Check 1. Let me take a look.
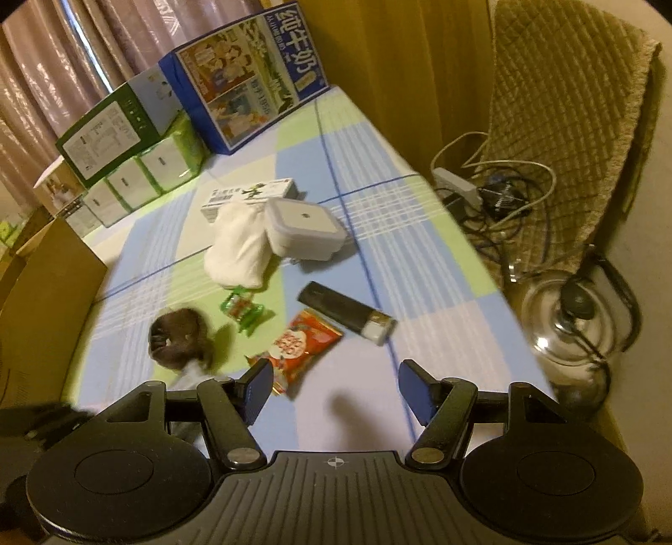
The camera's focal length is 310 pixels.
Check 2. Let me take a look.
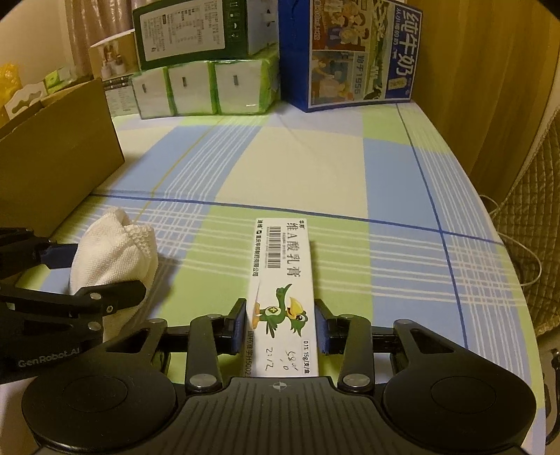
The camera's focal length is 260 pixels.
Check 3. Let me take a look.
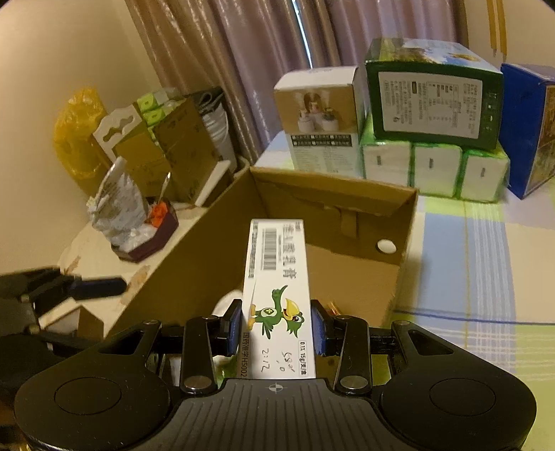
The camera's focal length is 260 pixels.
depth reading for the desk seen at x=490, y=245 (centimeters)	30.2
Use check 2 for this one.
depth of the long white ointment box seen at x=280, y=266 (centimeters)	14.8
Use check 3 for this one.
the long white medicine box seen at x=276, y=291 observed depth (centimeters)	13.5
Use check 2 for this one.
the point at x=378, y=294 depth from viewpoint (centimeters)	17.9
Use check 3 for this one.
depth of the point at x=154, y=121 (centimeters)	119.2
